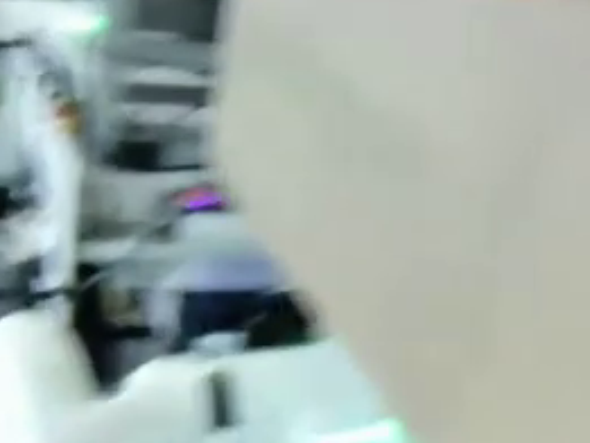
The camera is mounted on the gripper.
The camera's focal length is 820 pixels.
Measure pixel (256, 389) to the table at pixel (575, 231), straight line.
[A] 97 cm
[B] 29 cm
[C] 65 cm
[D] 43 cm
D
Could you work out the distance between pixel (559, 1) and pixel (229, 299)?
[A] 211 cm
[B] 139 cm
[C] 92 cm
A
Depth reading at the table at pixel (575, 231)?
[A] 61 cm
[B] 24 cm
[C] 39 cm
C
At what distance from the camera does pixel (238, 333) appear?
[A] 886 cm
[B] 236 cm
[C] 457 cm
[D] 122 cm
B
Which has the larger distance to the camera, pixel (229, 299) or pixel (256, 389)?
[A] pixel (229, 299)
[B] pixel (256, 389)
A
